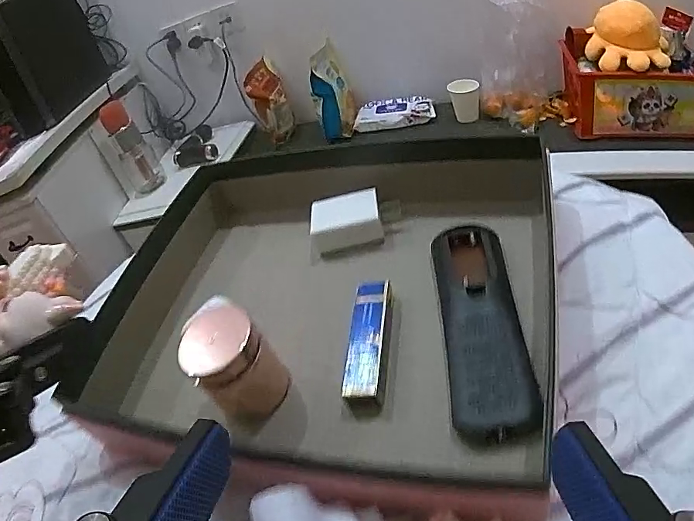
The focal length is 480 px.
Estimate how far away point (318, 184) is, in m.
0.36
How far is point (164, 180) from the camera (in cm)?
112.1
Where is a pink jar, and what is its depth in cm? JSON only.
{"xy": [227, 357], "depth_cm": 23.0}
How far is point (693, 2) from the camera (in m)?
0.79
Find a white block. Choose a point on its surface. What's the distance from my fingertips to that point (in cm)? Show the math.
Where the fingertips would meet: at (392, 433), depth: about 12.9 cm
White block: at (343, 221), depth: about 33.0 cm
Ahead = object depth - fingertip depth = 33.0 - 12.9 = 20.1 cm
Right of the fingertips: about -3.3 cm
Down from the fingertips: about -9.3 cm
Straight-line distance = sqrt(ahead^2 + right^2 + down^2) = sqrt(20.1^2 + (-3.3)^2 + (-9.3)^2) = 22.4 cm
